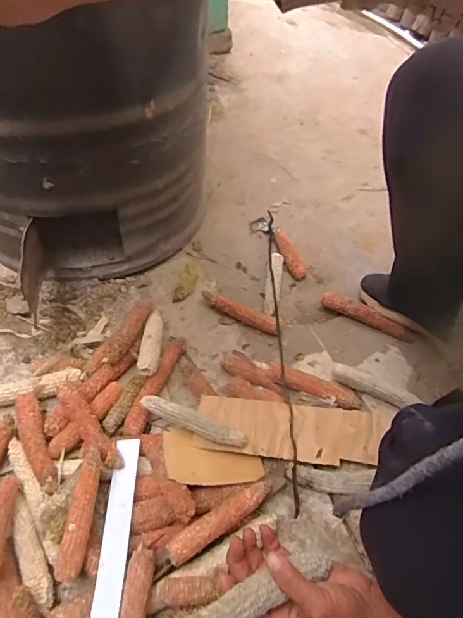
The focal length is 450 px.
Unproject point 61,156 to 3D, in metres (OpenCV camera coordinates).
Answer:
(-0.221, -0.198, 0.589)

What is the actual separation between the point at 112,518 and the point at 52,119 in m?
0.481

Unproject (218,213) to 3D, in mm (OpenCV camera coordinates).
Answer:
(-26, -190, 905)

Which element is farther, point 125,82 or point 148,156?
point 148,156

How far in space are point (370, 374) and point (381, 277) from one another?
18.1 centimetres

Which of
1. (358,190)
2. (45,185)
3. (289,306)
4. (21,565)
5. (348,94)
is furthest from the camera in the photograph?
(348,94)

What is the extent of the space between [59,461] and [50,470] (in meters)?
0.025

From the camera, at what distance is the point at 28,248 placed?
666 mm

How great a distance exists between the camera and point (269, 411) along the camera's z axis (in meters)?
0.629

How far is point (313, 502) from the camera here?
1.914ft

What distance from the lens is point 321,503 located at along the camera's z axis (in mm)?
583

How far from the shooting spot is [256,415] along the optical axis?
0.625 m

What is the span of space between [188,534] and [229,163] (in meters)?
0.754

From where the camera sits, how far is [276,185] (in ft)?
3.113

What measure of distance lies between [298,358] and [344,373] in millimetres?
77

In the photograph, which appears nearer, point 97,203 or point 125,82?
point 125,82

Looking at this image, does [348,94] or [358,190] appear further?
[348,94]

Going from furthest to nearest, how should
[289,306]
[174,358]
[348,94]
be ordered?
1. [348,94]
2. [289,306]
3. [174,358]

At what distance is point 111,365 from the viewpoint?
2.179ft

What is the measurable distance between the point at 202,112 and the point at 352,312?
1.311ft

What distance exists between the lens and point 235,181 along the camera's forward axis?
963mm

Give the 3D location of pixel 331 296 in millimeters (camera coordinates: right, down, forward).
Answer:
(168, -21, 762)

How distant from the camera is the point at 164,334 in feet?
2.397
